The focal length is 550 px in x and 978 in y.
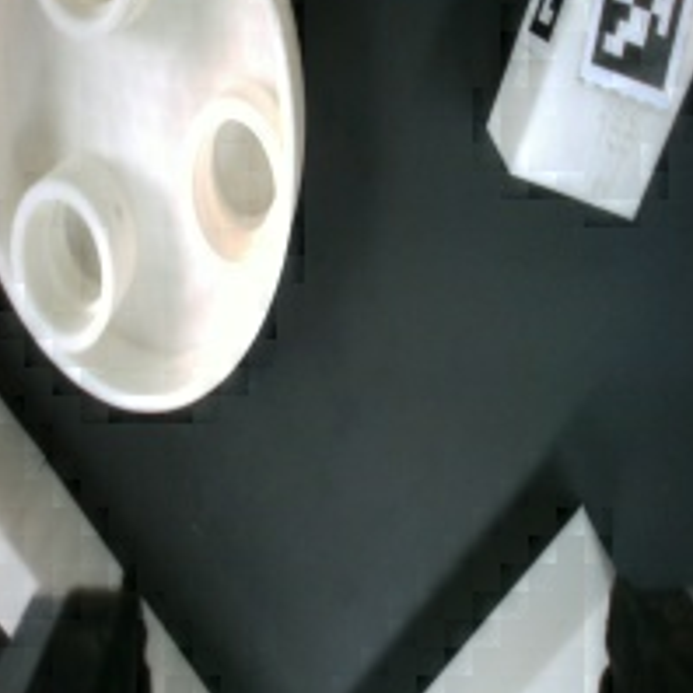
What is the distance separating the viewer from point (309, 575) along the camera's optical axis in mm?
231

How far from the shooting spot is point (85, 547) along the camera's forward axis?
21.9 cm

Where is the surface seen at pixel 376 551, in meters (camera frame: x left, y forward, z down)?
(-0.012, 0.227, 0.047)

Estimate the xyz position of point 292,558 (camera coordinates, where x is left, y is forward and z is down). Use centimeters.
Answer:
(2.2, 22.9, 4.9)

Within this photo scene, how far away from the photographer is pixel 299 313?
0.673 feet

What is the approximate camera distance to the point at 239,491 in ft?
0.733

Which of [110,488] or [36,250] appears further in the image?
[110,488]

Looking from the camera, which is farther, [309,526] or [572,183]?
[309,526]

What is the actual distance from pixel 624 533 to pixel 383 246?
116mm

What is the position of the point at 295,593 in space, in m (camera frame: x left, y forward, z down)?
(0.021, 0.233, 0.058)

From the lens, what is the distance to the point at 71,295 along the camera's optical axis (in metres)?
0.186

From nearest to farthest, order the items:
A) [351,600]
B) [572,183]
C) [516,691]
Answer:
[572,183] < [516,691] < [351,600]

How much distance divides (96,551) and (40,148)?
0.092 metres

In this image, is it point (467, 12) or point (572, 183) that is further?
point (467, 12)

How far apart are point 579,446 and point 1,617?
0.219 meters

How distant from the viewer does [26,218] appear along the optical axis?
168 mm

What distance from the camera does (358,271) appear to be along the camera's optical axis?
0.200 meters

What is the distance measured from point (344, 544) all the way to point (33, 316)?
12.3cm

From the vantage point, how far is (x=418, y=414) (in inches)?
8.35

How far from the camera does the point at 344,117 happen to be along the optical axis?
0.617ft

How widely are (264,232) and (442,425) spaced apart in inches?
3.19

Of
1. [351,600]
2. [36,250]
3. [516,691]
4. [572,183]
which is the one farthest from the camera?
[351,600]

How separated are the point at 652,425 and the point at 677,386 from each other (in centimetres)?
1.1
